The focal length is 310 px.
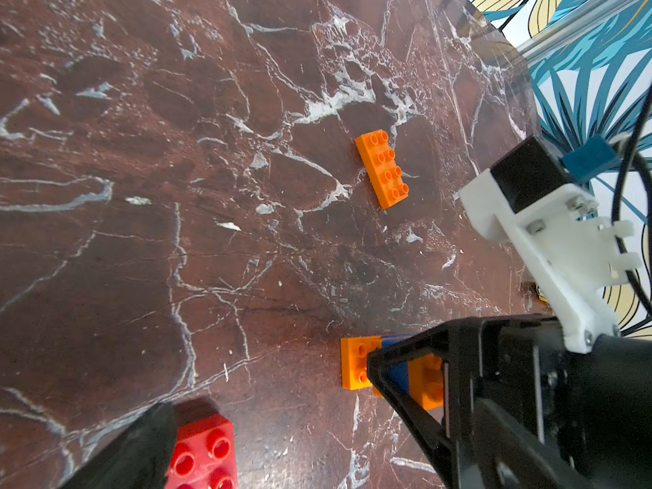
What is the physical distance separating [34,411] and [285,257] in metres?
0.137

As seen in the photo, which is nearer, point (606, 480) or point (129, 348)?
point (606, 480)

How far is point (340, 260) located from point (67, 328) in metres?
0.165

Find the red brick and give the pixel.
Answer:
(203,461)

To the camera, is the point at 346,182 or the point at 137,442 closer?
the point at 137,442

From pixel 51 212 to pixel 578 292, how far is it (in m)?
0.240

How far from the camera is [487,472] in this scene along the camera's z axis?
8.8cm

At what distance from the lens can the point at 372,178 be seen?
274mm

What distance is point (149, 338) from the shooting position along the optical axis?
0.153 m

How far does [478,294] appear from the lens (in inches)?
14.00

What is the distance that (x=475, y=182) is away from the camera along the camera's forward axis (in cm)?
16.4

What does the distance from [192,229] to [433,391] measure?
16.0 centimetres

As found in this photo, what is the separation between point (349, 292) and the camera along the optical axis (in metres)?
0.238

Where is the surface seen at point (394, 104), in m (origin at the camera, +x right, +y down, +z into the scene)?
(0.072, -0.139, 0.324)

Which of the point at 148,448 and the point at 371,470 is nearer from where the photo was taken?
the point at 148,448

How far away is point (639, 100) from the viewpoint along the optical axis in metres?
0.539

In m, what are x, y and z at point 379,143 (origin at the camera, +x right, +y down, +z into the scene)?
(0.048, -0.085, 0.277)

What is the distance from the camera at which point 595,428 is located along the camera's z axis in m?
0.111
